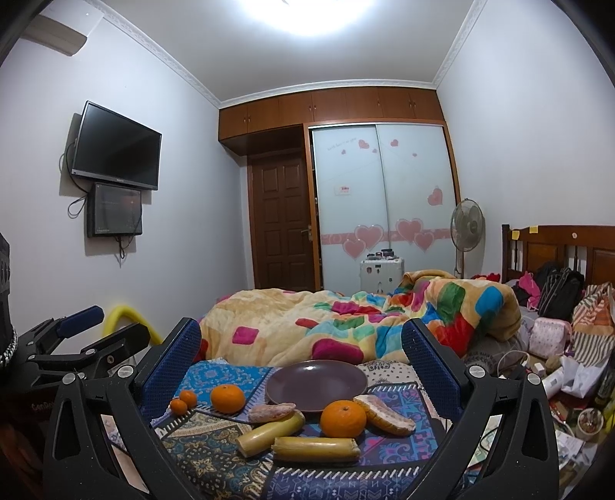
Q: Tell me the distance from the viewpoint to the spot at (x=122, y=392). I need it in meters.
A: Close to 0.05 m.
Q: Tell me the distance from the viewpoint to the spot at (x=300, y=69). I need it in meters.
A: Close to 1.84 m.
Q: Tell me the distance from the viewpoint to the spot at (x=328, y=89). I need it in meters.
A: Close to 2.12 m.
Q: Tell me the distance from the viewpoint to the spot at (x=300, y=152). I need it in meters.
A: Close to 2.86 m.
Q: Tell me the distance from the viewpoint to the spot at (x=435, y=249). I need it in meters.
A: Close to 2.06 m.
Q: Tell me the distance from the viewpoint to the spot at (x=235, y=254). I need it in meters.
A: Close to 2.81 m.
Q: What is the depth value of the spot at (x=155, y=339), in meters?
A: I'd estimate 1.32 m.
